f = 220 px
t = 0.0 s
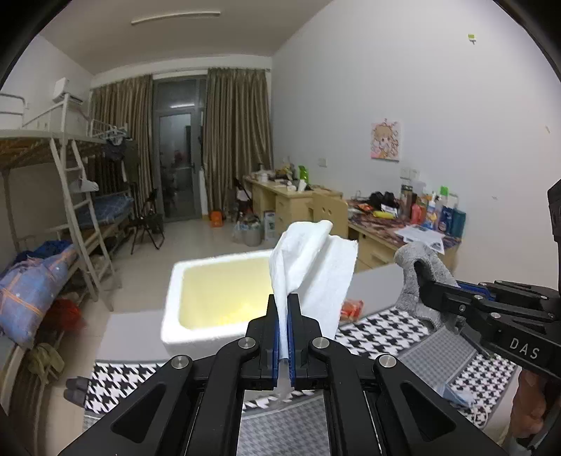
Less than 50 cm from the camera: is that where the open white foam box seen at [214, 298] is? Yes
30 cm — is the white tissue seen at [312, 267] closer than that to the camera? Yes
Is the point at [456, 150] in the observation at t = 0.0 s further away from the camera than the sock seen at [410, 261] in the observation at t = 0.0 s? Yes
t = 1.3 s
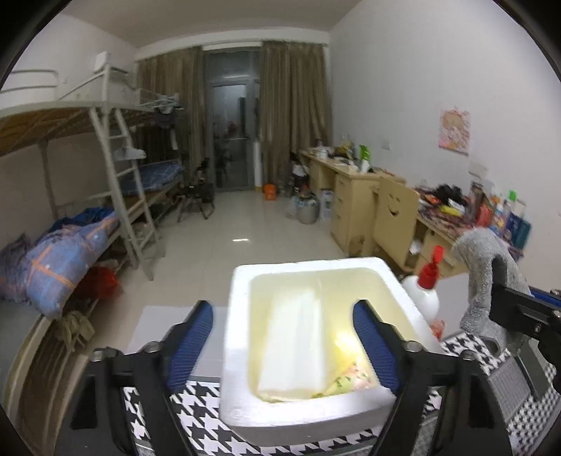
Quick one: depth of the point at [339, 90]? 262.6 cm
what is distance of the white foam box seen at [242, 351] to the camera 14.7 cm
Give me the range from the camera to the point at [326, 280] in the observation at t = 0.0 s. 14.8 cm
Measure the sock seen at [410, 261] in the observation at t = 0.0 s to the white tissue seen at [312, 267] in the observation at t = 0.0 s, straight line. 6.8 cm
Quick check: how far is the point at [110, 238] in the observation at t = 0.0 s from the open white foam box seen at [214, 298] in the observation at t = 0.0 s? 299.7 cm
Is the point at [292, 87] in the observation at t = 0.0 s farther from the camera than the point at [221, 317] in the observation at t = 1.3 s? Yes
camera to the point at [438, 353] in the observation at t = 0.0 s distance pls 30.6 cm
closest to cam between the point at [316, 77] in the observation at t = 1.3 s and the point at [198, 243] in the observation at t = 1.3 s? The point at [198, 243] in the observation at t = 1.3 s
